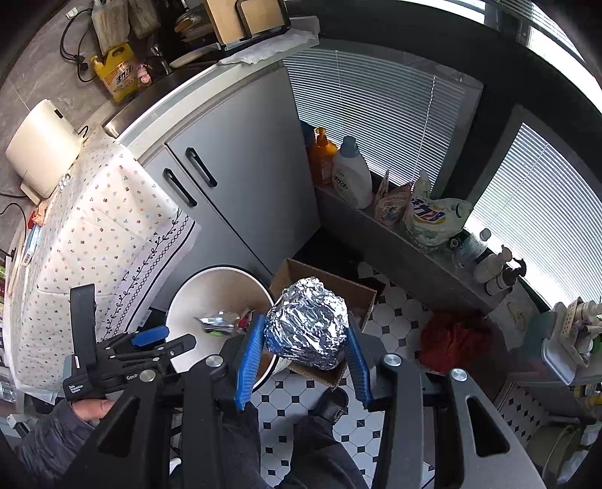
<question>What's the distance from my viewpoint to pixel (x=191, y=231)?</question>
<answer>503 millimetres.</answer>
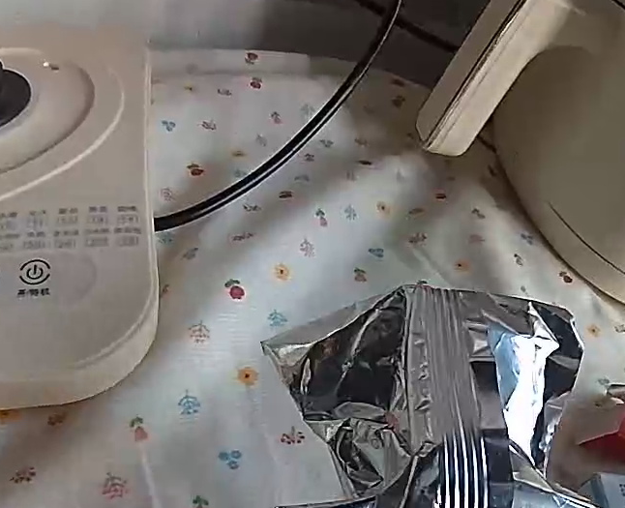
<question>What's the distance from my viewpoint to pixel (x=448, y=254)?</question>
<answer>273 millimetres.</answer>
